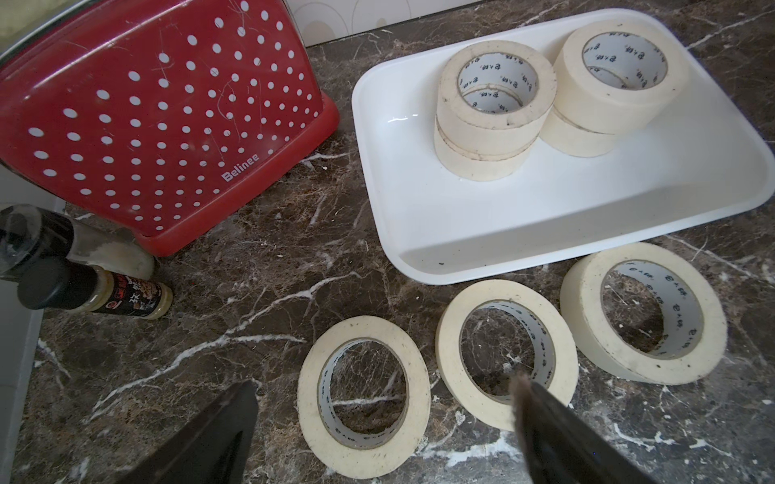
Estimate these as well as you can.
Question: If a cursor that belongs on the tape roll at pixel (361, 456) sat on the small spice bottle at pixel (65, 284) instead, which way would it be off, left or right?
A) left B) right
Answer: A

Question: If a plate must go to the right of both the small spice bottle at pixel (65, 284) and the tape roll in the image, which one must it go beside, the small spice bottle at pixel (65, 284) or the tape roll?
A) the tape roll B) the small spice bottle
Answer: A

